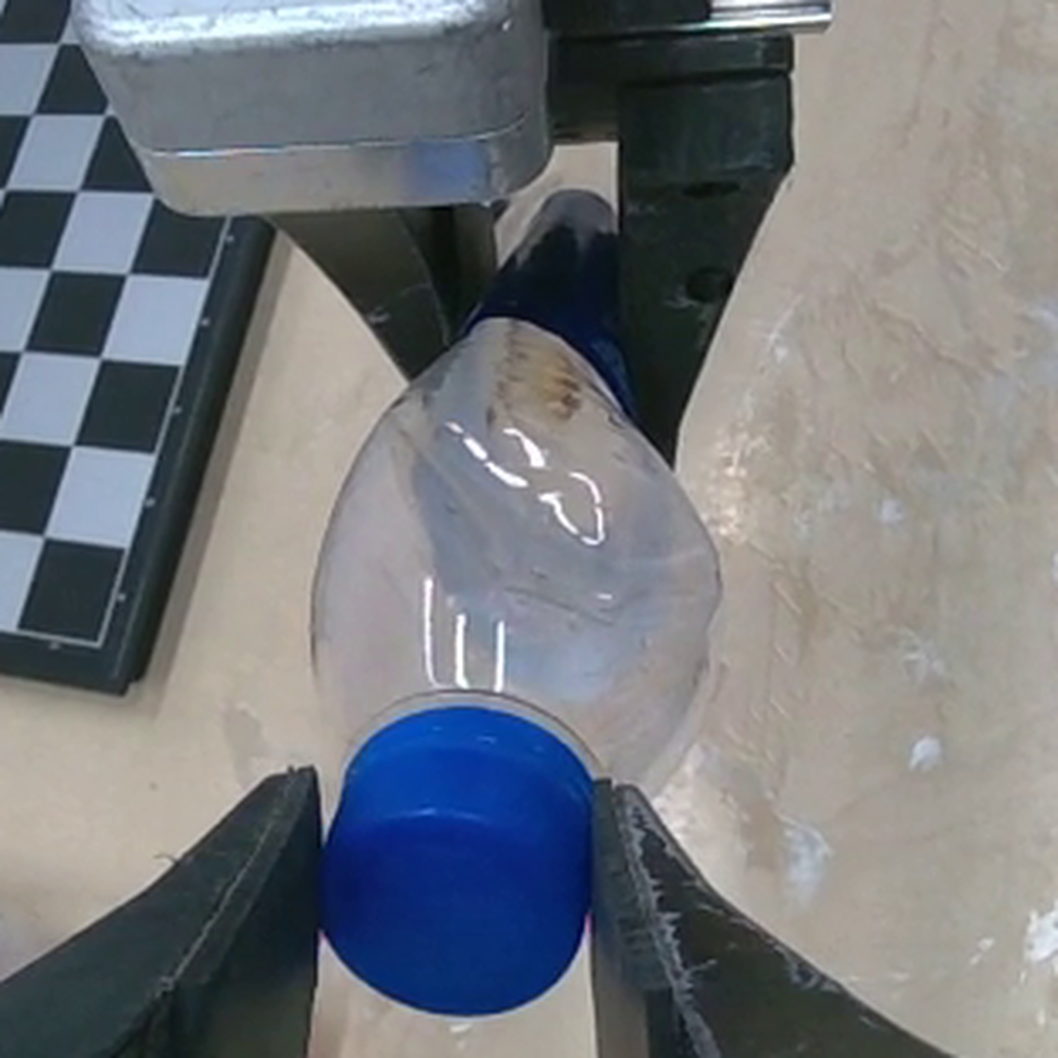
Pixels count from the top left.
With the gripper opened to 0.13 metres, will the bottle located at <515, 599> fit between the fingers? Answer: yes
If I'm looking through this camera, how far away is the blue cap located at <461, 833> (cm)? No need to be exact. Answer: 13 centimetres
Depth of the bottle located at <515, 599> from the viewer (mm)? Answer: 166 millimetres
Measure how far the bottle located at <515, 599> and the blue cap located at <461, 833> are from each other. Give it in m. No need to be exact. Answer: 0.04 metres
